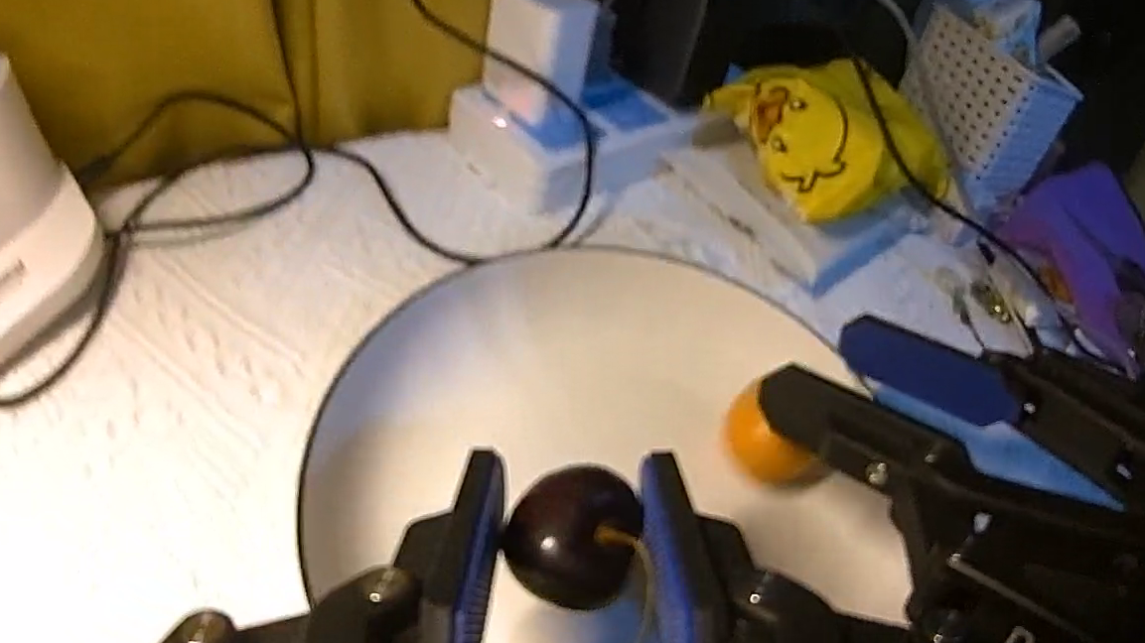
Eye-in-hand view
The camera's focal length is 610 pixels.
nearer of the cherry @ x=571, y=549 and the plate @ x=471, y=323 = cherry
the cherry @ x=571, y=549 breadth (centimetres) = 2.4
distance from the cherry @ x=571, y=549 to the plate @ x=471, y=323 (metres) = 0.095
